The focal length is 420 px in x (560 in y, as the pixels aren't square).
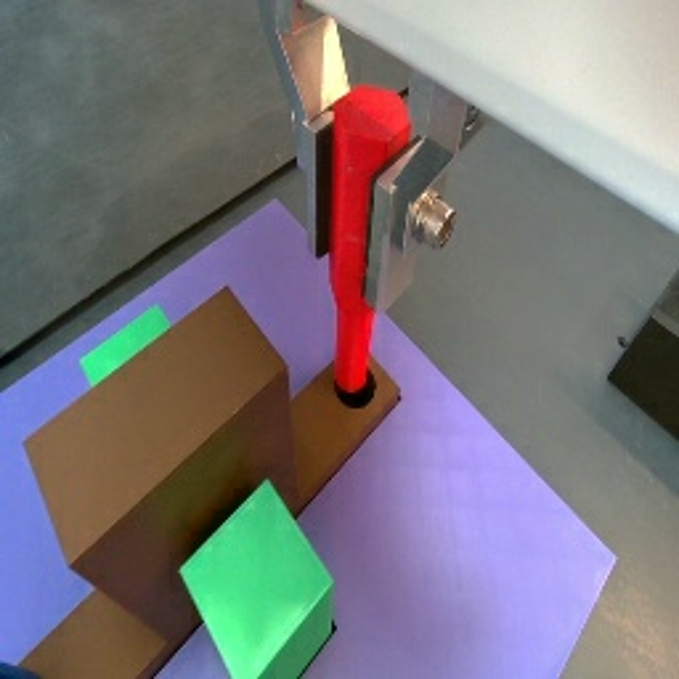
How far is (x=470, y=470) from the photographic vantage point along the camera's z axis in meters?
0.185

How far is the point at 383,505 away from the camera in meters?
0.177

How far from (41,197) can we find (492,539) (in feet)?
1.024

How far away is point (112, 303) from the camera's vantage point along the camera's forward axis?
299 mm

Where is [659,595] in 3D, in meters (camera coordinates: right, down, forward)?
(0.168, 0.097, 0.212)

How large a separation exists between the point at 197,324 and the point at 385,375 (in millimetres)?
104

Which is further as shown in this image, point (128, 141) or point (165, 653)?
point (128, 141)

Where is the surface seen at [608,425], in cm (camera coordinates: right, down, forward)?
(17.3, 3.9, 25.7)

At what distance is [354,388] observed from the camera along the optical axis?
0.184m

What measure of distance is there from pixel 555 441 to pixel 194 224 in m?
0.289

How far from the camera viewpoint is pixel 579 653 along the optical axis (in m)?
0.199

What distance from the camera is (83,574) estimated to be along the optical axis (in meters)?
0.093

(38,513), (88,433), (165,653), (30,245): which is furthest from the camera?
(30,245)

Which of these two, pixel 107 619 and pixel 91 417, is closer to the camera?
pixel 91 417

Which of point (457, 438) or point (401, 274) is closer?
point (401, 274)

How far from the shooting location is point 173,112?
0.316 meters

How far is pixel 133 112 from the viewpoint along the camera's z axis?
302 mm

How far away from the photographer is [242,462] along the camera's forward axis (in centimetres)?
12.1

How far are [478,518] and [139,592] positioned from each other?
0.428 feet

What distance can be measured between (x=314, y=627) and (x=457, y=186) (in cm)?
31.8

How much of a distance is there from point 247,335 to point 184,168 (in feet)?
0.804

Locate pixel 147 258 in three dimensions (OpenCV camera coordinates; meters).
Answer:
(-0.143, -0.049, 0.320)

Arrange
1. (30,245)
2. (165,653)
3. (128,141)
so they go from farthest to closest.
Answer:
(128,141)
(30,245)
(165,653)
